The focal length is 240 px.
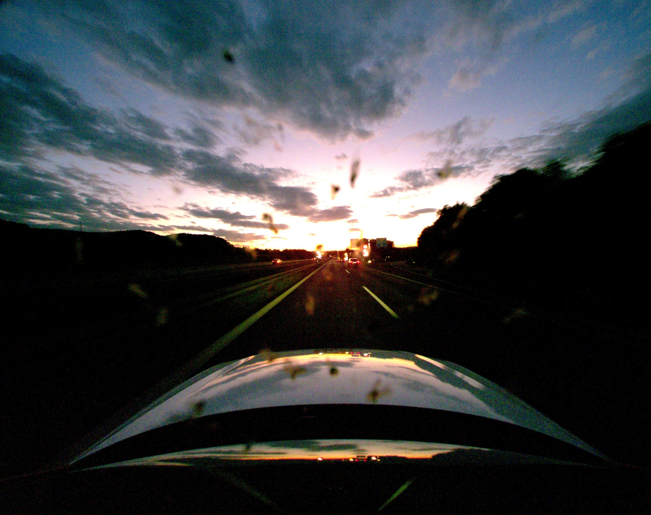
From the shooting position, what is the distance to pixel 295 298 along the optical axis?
937cm

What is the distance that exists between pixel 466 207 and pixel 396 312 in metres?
51.8

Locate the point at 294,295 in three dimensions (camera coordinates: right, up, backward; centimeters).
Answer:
(-144, -160, -1001)

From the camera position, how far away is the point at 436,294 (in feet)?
31.9

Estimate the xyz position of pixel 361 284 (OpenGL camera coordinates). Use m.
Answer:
(1.79, -1.57, -13.91)

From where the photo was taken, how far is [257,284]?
31.4 ft

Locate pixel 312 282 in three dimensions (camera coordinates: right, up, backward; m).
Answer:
(-1.10, -1.62, -15.09)

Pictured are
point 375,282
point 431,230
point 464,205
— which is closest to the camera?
point 375,282

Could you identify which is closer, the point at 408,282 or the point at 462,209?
the point at 408,282

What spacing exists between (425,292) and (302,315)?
6.27 meters

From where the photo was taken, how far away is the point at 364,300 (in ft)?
28.3

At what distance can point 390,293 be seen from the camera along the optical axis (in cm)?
1018

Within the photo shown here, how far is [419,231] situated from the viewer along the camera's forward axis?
70.4 m

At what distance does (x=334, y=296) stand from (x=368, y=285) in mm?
3856

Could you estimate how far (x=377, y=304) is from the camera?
778 cm

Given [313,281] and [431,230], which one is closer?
[313,281]

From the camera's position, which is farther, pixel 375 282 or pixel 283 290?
pixel 375 282

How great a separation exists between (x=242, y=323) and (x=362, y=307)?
3465 millimetres

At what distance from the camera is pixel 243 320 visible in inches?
237

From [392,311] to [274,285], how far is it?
786 cm

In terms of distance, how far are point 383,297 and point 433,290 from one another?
10.9 ft

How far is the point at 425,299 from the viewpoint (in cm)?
866

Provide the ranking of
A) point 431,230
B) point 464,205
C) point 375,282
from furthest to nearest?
point 431,230, point 464,205, point 375,282
